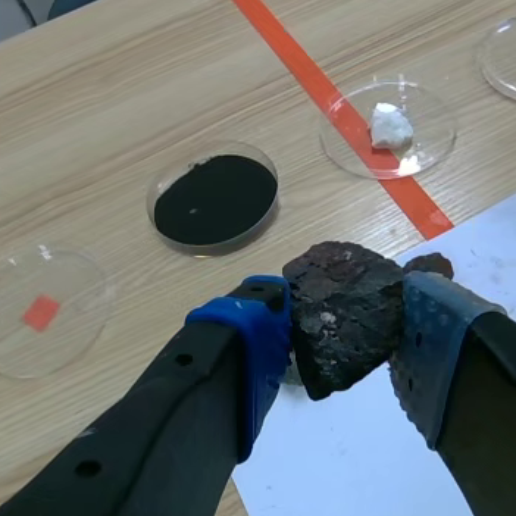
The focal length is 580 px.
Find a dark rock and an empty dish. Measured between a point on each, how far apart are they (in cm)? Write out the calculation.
Dark rock: pixel (331, 305), depth ≈ 12.0 cm
Empty dish: pixel (34, 310), depth ≈ 36.4 cm
Offset in the image plane ≈ 17.0 cm
Depth offset = 36.4 - 12.0 = 24.4 cm
Straight-line distance = sqrt(offset in the image plane^2 + depth offset^2) = sqrt(17.0^2 + 24.4^2) = 29.7 cm
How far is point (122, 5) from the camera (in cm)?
52.1
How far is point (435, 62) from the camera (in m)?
0.423
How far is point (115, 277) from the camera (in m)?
0.369
